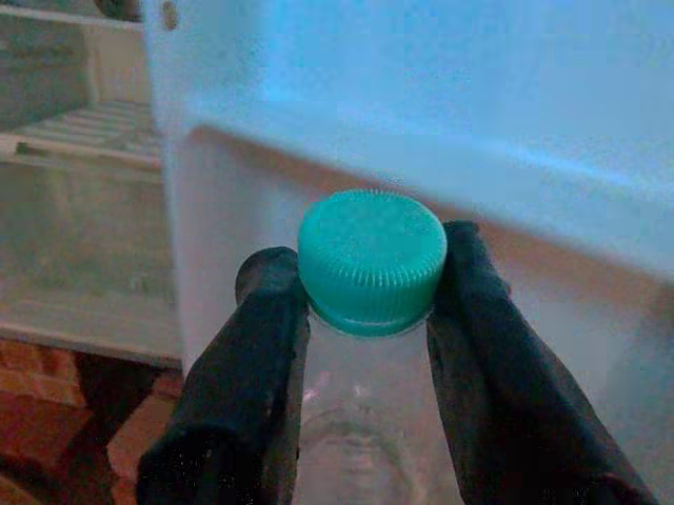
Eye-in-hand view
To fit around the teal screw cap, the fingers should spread 3 centimetres.
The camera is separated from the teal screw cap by 8 centimetres.
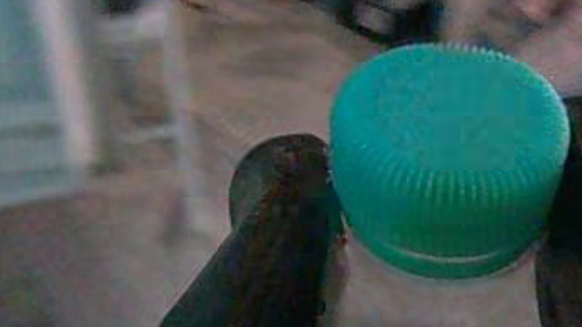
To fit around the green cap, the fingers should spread 3 centimetres.
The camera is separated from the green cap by 8 centimetres.
